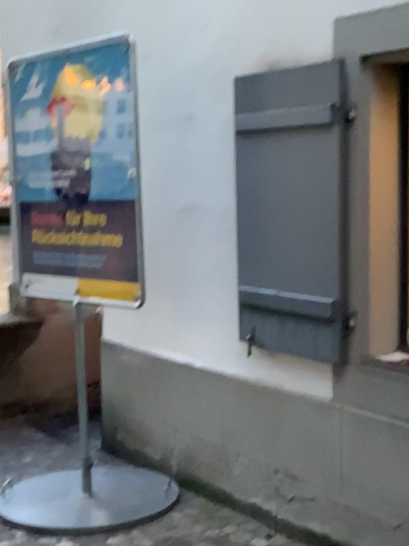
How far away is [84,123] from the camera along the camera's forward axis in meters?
4.50

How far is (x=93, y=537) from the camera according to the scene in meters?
4.23

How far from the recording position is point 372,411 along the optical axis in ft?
12.3

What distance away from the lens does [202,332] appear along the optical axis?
4740 millimetres

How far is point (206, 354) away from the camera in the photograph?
15.4 feet

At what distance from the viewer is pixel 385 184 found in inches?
149

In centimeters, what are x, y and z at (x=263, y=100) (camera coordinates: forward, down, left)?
(405, -74, -25)

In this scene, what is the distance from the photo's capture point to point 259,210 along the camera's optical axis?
13.6 feet

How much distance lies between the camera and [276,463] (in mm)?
4257

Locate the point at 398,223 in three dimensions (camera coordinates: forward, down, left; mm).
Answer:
(3849, -200, -787)

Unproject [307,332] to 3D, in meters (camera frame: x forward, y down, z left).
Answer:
(3.98, 0.25, -0.43)

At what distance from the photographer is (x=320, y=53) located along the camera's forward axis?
12.5 ft
